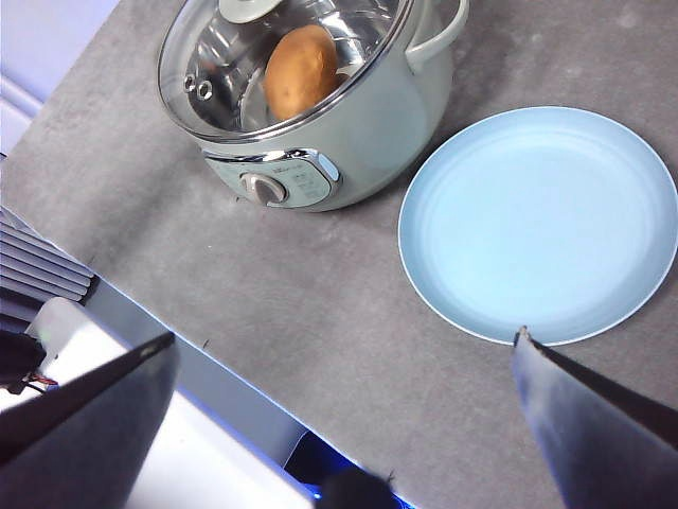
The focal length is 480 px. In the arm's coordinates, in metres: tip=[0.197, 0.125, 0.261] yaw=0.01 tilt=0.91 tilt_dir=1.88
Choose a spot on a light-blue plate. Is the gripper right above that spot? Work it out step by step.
Light-blue plate: at (540, 223)
Where the gripper would land: (468, 445)
Error right in the image ≈ 0.077 m
Error up in the image ≈ 0.160 m
Image right, in the arm's axes = (cos(yaw), sin(yaw)) = (cos(0.01), sin(0.01)) = (1.000, 0.010)
Image up, in the arm's axes = (-sin(yaw), cos(yaw)) = (-0.010, 1.000)
Move = error right × image right + error up × image up = 0.077 × (1.000, 0.010) + 0.160 × (-0.010, 1.000) = (0.075, 0.161) m
New position = tip + move = (0.197, 0.125) + (0.075, 0.161) = (0.272, 0.286) m
Distance to move = √(0.075² + 0.161²) = 0.178 m
Lined up (within 0.02 m)? 0.178 ≥ 0.02, so no
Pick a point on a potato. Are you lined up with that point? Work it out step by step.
Potato: at (299, 71)
Where the gripper would land: (468, 445)
Error right in the image ≈ -0.096 m
Error up in the image ≈ 0.291 m
Image right, in the arm's axes = (cos(yaw), sin(yaw)) = (cos(0.01), sin(0.01)) = (1.000, 0.010)
Image up, in the arm's axes = (-sin(yaw), cos(yaw)) = (-0.010, 1.000)
Move = error right × image right + error up × image up = -0.096 × (1.000, 0.010) + 0.291 × (-0.010, 1.000) = (-0.099, 0.290) m
New position = tip + move = (0.197, 0.125) + (-0.099, 0.290) = (0.098, 0.415) m
Distance to move = √((-0.099)² + 0.290²) = 0.306 m
Lined up (within 0.02 m)? 0.306 ≥ 0.02, so no
